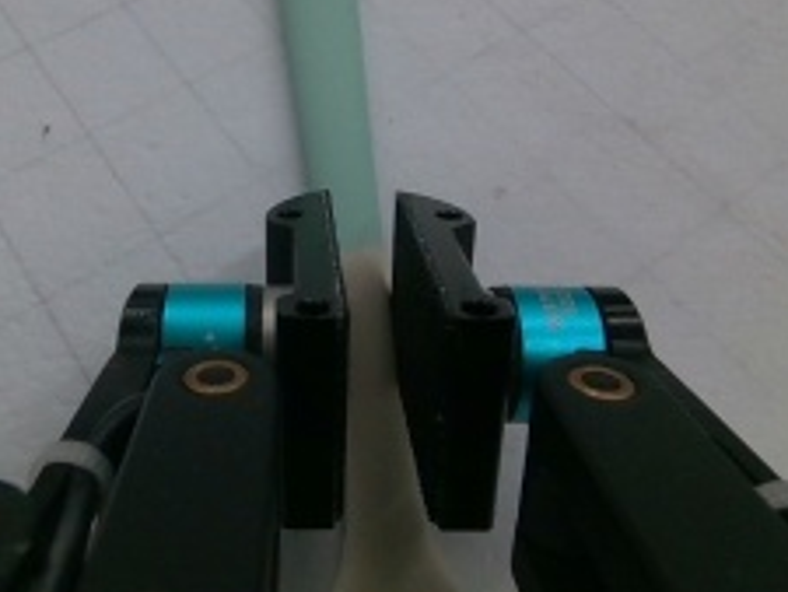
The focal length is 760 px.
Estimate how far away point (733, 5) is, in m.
0.15
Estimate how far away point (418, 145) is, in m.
0.13
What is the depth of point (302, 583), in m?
0.08
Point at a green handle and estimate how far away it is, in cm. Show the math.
Pixel: (320, 22)
Endpoints: (286, 42), (359, 34)
Size in the image = sqrt((359 - 286)^2 + (42 - 34)^2) = 73 px
Physical size: about 1.4 cm
Distance from the camera = focal length * physical size / size in the image = 760 * 1.4 / 73 = 14.6 cm
